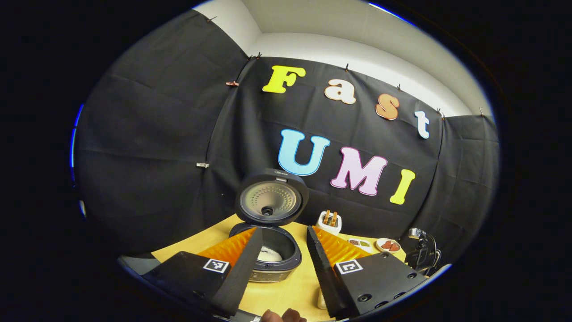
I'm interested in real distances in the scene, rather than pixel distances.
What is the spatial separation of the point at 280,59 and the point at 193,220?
5.363ft

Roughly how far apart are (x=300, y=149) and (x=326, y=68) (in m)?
0.772

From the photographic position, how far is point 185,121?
0.666 meters

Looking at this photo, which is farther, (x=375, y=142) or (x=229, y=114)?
(x=229, y=114)

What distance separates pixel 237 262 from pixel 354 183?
922 mm

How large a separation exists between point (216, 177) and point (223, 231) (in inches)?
21.08

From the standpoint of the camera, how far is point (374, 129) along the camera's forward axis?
0.819 meters

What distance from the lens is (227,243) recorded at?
100 millimetres

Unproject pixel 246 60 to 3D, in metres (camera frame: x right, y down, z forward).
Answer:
(-0.377, -1.091, 0.951)

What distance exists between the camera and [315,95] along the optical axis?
89.8 cm

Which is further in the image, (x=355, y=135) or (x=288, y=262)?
(x=355, y=135)

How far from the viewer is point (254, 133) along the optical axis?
0.956 metres

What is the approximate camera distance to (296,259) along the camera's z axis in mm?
332

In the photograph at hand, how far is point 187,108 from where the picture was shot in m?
0.646

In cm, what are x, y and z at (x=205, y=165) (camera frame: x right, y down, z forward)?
(-59.0, 1.1, 90.7)

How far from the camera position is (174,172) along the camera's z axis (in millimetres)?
664

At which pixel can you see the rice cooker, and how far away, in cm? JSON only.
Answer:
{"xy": [272, 255], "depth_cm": 42.0}

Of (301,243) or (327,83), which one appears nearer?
(301,243)
